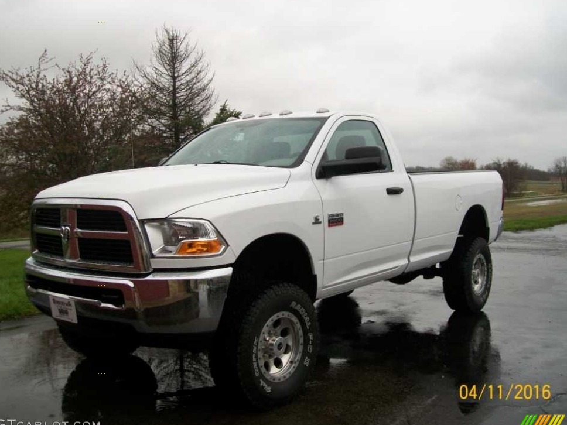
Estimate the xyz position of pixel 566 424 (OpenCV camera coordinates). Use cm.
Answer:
(177, 133, 347)

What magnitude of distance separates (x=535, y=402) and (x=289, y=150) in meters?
2.58

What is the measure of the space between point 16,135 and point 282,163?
406 inches

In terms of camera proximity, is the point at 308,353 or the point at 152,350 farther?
the point at 152,350

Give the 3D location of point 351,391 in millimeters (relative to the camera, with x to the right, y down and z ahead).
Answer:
(496, 1317, 4065)

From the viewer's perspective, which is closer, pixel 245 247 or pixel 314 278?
pixel 245 247

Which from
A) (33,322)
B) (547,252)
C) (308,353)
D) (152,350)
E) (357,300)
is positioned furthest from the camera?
(547,252)

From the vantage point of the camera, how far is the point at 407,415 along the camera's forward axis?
12.0ft

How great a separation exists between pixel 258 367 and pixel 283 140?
6.47 feet

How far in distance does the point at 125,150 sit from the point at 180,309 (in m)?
9.76

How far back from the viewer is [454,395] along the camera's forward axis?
3.99m

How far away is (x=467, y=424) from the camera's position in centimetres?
349

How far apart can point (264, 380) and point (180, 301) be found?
868 mm

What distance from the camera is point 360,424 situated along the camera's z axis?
3512 millimetres

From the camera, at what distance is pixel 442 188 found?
5791 mm

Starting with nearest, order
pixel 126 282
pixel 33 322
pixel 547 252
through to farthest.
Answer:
pixel 126 282 < pixel 33 322 < pixel 547 252

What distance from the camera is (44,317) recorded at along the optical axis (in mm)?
6342

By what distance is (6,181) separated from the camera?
13.6m

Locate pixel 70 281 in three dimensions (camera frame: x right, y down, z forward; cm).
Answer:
(-136, 44, 354)

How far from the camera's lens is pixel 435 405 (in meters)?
3.81

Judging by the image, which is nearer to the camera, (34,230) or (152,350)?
(34,230)

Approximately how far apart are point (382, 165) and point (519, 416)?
6.94 ft

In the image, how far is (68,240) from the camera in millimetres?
3647
